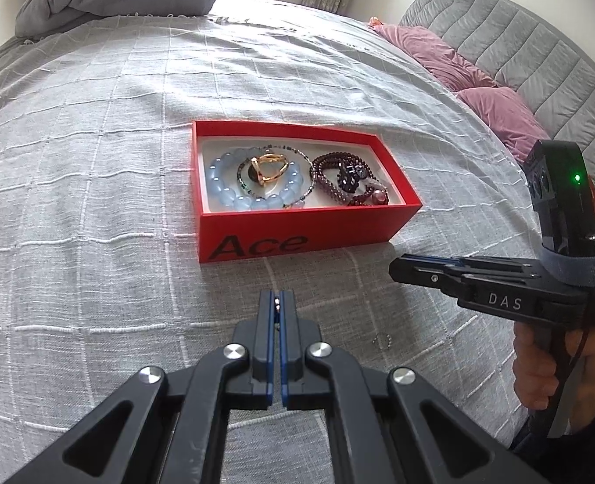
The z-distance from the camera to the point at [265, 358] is 0.076 m.
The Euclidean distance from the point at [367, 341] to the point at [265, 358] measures 0.140 m.
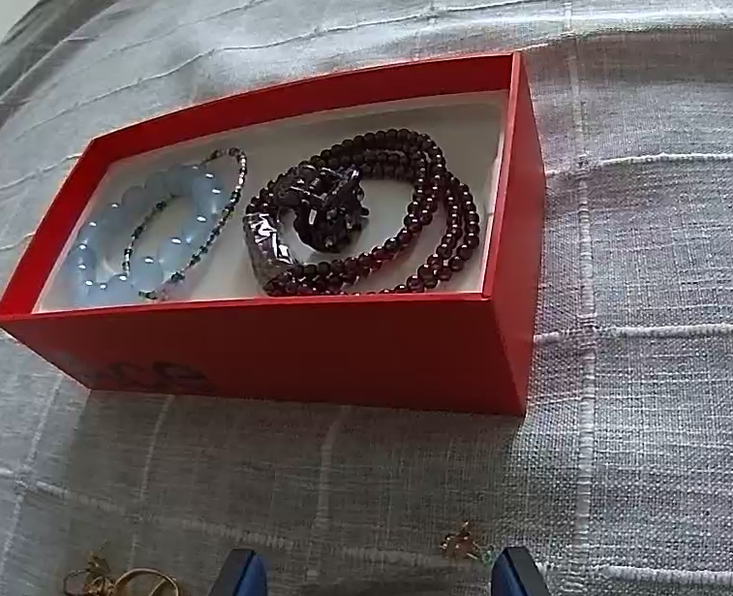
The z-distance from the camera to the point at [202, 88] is 0.338 m.
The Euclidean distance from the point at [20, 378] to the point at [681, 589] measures 0.282 m.
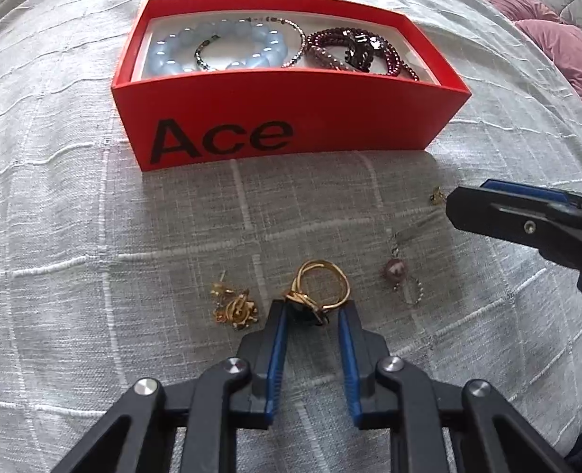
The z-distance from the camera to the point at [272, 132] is 0.134 m.
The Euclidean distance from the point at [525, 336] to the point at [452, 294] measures 0.072 m.
